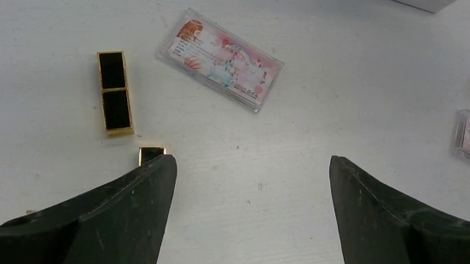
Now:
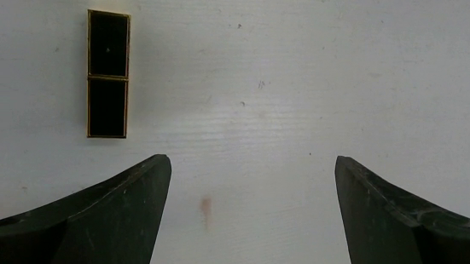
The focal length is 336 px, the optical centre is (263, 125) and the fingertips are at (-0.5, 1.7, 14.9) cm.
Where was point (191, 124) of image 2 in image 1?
[211, 223]
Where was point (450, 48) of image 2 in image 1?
[402, 139]
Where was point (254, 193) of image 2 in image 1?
out of view
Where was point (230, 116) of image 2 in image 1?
[241, 213]
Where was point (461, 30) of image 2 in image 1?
[405, 125]
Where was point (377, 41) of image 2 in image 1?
[341, 142]
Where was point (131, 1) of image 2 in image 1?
[165, 141]
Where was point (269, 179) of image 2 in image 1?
out of view
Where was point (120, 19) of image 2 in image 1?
[158, 151]
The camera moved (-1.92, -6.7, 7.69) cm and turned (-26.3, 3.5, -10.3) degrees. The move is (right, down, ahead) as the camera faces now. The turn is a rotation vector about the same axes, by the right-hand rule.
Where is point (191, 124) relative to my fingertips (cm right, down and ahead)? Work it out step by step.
Match in image 1: (211, 223)
Lens distortion: small
Without the rotation = (211, 223) rotated by (26.3, -3.5, 10.3) degrees = (188, 54)
Disparity in y = 54 - 124 = -70 px
Pixels from centre = 54 - 125 = -71 px
Depth = (focal length * move down - pixels from centre * move ahead) / disparity = (336 * (-6.7) - (-71) * 7.69) / (-70) = (-2251.2 - (-545.99)) / (-70) = -1705.21 / (-70) = 24.4 cm
Right of the camera = (x - centre x) * depth / focal length = (191 - 263) * 24.4 / 336 = -5.2 cm
Down from the camera = (y - centre y) * depth / focal length = (124 - 125) * 24.4 / 336 = -0.1 cm
From the fingertips = (right, down, depth) - fingertips = (-5.2, -0.1, 24.4) - (-0.5, 1.7, 14.9) = (-4.7, -1.8, 9.5) cm
Between the fingers? no
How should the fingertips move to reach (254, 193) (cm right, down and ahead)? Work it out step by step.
Match in image 1: out of view, so can't triangulate
Depth by eye: about 27.5 cm
Right of the camera = (x - centre x) * depth / focal length = (254 - 263) * 27.5 / 336 = -0.7 cm
Down from the camera = (y - centre y) * depth / focal length = (193 - 125) * 27.5 / 336 = 5.6 cm
From the fingertips = (right, down, depth) - fingertips = (-0.7, 5.6, 27.5) - (-0.5, 1.7, 14.9) = (-0.2, 3.9, 12.6) cm
Between the fingers? no
